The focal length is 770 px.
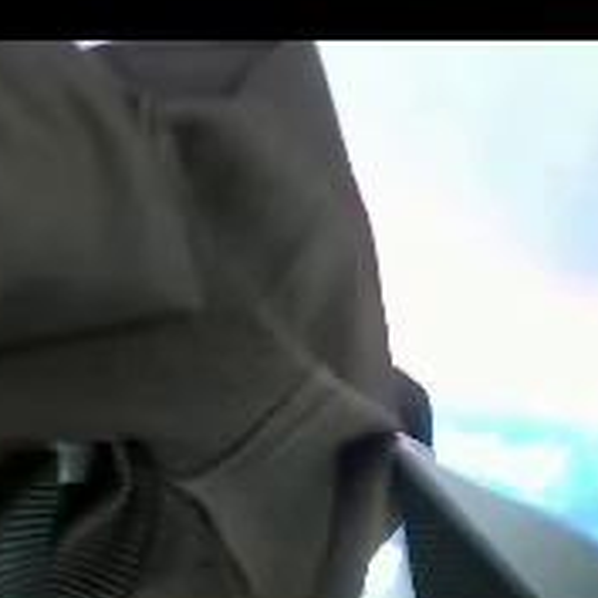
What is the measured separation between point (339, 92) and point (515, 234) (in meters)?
0.083

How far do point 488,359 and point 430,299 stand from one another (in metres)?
0.034

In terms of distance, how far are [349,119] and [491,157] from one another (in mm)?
53

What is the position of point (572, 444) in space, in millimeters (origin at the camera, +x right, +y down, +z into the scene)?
(108, 58, 315)

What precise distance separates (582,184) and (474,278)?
0.049m

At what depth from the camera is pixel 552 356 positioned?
30.6 cm

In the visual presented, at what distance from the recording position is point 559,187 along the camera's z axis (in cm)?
29.4

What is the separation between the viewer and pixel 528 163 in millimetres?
292

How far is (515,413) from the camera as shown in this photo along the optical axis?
0.310m

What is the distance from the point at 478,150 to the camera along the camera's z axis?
29.0 cm

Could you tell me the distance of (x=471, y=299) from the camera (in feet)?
0.981

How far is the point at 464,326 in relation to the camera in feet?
0.986

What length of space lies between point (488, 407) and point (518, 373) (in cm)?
1.7

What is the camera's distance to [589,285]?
0.301 metres

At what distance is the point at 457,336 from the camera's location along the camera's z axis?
301 mm

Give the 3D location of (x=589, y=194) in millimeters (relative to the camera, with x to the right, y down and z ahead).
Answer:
(104, -37, 295)

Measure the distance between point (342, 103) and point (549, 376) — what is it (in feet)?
0.428

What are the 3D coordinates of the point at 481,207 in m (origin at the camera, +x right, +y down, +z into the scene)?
(0.066, -0.033, 0.293)
